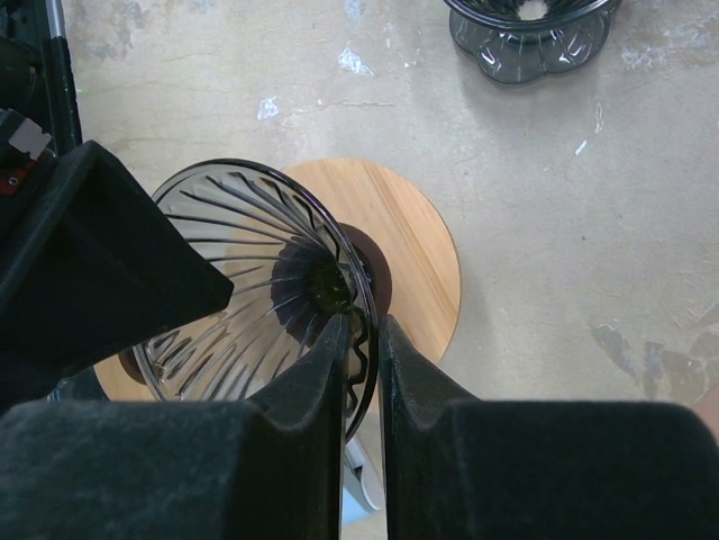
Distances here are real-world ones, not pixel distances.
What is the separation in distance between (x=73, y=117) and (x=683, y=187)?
461 millimetres

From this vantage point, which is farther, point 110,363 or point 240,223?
point 110,363

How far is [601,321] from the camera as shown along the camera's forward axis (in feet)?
0.842

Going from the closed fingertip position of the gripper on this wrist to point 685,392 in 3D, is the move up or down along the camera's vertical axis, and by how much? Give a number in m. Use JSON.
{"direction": "down", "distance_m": 0.049}

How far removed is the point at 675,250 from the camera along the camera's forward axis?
0.804 feet

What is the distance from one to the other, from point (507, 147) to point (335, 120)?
0.118 metres

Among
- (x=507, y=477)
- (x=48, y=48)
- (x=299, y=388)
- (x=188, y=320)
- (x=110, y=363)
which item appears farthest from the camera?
(x=48, y=48)

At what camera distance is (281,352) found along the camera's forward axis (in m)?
0.197

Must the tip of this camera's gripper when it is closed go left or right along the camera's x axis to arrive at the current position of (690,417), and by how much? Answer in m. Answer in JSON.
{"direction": "right", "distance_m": 0.026}

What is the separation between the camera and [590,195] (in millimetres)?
258

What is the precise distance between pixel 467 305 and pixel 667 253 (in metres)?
0.115

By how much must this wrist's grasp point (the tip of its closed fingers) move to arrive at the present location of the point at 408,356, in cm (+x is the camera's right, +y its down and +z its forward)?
(1.1, 0.3, -4.5)

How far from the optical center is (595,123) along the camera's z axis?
25.7cm

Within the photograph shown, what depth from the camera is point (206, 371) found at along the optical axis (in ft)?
0.604

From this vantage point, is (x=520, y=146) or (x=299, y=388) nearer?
(x=299, y=388)

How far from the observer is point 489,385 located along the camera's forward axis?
27.6 centimetres

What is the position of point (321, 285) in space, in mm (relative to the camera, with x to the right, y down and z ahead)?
(-21, 4, 202)

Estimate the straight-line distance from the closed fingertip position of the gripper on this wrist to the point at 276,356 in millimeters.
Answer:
64

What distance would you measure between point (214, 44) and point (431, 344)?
0.292 meters

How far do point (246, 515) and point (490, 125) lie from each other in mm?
277

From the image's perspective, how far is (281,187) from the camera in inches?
5.78

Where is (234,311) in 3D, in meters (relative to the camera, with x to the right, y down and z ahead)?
(-0.059, 0.016, 0.196)

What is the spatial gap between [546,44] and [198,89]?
0.826 ft

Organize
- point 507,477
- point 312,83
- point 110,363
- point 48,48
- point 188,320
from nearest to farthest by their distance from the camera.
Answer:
point 507,477, point 188,320, point 312,83, point 110,363, point 48,48

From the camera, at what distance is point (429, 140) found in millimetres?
287

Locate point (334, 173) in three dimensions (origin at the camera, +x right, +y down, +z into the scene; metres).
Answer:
(-0.015, -0.047, 0.204)

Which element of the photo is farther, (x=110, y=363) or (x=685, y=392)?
(x=110, y=363)
